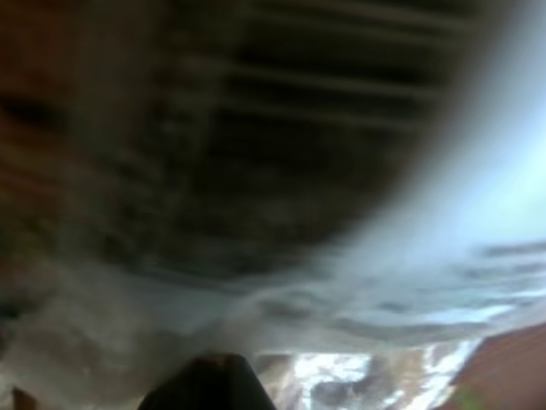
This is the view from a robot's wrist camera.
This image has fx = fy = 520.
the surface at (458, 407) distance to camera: 24.4 centimeters
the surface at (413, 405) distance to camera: 20.7 centimeters
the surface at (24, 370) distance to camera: 9.2 centimeters
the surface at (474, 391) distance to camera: 23.9 centimeters
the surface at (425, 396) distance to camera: 20.6 centimeters
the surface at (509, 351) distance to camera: 22.2 centimeters
